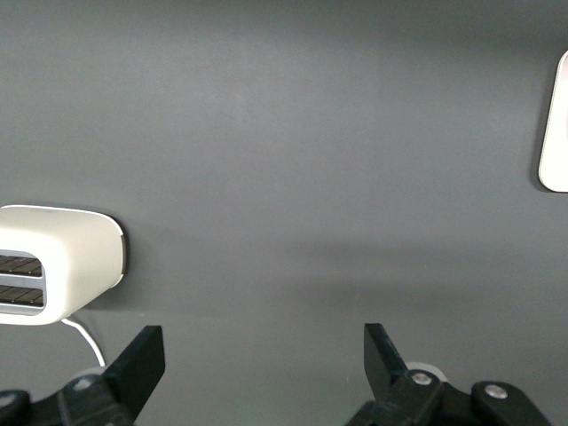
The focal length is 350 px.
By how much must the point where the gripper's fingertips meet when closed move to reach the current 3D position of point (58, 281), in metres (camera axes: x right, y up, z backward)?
(-0.281, -0.020, -0.270)

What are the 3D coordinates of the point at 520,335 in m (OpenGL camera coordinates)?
(0.408, -0.207, -0.595)

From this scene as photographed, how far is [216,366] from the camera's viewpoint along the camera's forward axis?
62.9 centimetres

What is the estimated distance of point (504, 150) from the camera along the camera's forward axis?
541 millimetres

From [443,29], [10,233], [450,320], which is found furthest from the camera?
[450,320]

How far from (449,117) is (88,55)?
1.890 ft

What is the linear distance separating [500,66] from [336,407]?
63.9cm

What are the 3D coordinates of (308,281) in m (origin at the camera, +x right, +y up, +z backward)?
(0.037, -0.112, -0.592)

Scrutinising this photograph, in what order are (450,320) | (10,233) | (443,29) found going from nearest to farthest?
(10,233) → (443,29) → (450,320)

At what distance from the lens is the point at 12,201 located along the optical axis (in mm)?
585

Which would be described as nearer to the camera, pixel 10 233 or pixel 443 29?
pixel 10 233

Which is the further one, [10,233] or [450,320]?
[450,320]

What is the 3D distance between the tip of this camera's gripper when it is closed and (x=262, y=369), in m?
0.512

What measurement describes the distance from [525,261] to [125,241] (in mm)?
680

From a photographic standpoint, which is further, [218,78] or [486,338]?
[486,338]

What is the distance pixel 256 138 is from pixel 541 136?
0.448 m

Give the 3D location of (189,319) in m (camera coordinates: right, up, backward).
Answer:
(-0.174, -0.183, -0.614)

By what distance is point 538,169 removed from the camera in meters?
0.541

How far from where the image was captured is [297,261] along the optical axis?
0.587m

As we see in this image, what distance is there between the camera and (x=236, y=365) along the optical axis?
0.627 meters

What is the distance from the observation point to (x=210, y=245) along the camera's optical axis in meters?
0.587

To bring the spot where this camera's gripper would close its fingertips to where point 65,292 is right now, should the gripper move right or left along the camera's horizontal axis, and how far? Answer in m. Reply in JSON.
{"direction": "left", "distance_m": 0.278}

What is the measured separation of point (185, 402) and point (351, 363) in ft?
1.054

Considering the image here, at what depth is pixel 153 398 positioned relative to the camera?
0.646 m

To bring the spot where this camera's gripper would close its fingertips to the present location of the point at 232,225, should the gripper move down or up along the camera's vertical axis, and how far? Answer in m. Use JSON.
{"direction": "up", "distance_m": 0.047}

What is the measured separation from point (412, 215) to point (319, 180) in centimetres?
16.3

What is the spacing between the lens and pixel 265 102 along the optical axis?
0.541 m
